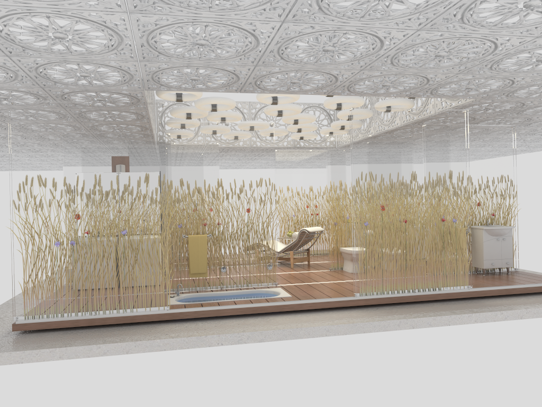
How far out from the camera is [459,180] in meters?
6.78

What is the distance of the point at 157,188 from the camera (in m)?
5.88

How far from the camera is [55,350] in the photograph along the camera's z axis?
4.99 meters

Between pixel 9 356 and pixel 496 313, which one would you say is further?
pixel 496 313

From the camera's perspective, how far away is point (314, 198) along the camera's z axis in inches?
454

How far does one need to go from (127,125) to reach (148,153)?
0.42m

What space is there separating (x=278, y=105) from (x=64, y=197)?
13.8ft

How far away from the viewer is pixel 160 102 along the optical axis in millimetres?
12052

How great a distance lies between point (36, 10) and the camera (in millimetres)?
3490

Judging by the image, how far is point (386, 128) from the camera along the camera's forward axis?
6540 mm

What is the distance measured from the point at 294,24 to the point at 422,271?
4.17 meters

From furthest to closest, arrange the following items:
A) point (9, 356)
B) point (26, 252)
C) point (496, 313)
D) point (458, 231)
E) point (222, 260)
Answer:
point (222, 260), point (458, 231), point (496, 313), point (26, 252), point (9, 356)

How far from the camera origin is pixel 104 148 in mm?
5747

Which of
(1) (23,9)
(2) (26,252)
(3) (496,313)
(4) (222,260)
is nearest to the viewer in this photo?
(1) (23,9)

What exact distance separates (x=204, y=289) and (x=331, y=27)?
15.0 ft

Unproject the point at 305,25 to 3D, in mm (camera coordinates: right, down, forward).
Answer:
(284, -1482, 3907)

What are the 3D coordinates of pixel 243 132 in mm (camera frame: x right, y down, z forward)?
(-437, -1119, 7376)

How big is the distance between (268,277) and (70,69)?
163 inches

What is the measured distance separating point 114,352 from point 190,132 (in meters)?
3.46

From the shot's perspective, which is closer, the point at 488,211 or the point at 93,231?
the point at 93,231

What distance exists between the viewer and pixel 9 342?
527cm

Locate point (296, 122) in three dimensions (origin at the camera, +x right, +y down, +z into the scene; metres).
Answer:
(0.54, -1.72, 10.00)

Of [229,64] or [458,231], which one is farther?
[458,231]
